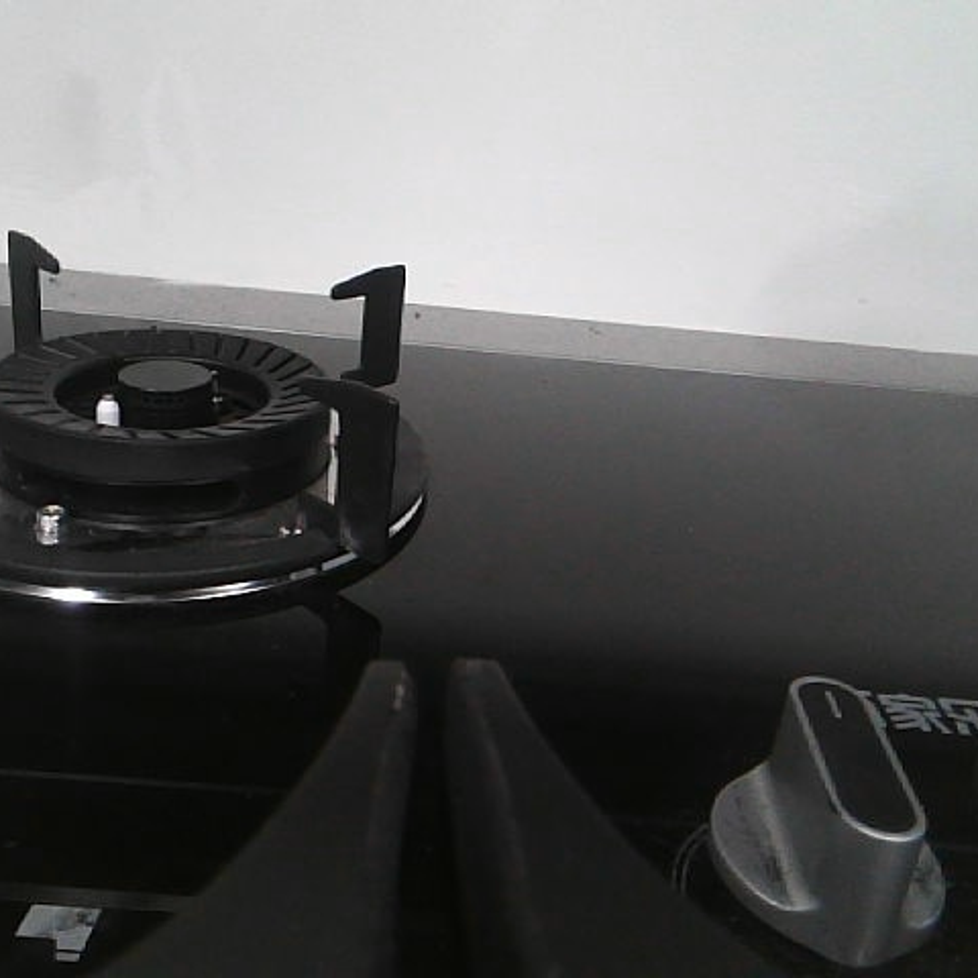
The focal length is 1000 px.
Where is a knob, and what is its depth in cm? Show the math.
Position in the image: (832, 818)
Edges: (780, 930), (896, 755)
Apparent size = sqrt((896 - 780)^2 + (930 - 755)^2) = 210 px
Physical size ≈ 3.8 cm
Distance = focal length * physical size / apparent size = 1000 * 3.8 / 210 = 18.1 cm
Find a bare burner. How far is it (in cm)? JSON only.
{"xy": [151, 437], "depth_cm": 28.8}
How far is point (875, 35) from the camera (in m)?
0.532
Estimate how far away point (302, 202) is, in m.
0.568
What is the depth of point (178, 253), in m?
0.582
